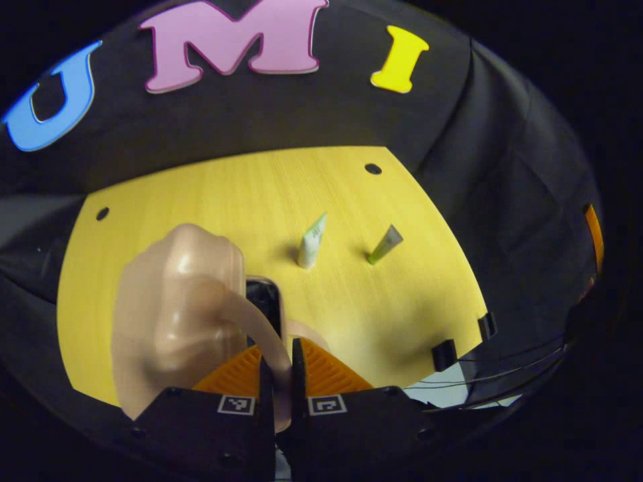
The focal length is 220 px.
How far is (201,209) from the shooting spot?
0.421m

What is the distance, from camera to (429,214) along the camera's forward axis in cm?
58.5

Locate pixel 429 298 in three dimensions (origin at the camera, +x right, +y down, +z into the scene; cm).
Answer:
(25.9, 14.8, 44.1)

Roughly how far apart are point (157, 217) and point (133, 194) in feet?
0.496

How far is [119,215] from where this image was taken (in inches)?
14.06

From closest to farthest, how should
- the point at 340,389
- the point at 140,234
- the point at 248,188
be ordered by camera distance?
1. the point at 340,389
2. the point at 140,234
3. the point at 248,188

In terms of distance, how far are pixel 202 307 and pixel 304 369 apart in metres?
0.082

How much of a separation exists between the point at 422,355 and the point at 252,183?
59.7 cm

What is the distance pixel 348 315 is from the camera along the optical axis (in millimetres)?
377

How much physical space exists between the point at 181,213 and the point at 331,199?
14.20 inches

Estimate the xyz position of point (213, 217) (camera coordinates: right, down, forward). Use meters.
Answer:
(-0.229, -0.058, 0.416)

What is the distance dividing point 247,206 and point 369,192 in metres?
0.328

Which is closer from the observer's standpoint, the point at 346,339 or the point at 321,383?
the point at 321,383

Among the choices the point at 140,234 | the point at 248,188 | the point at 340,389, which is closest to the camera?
the point at 340,389

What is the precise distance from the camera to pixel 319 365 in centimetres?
9.3

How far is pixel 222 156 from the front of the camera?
520mm

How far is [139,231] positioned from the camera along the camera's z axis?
0.352 meters

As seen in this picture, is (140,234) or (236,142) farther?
(236,142)

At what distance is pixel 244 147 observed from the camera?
1.701 ft

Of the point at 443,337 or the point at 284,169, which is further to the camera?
the point at 284,169

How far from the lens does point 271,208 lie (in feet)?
1.519

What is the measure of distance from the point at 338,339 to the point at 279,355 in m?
0.290

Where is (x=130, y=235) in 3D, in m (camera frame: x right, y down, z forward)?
(-0.424, -0.018, 0.341)
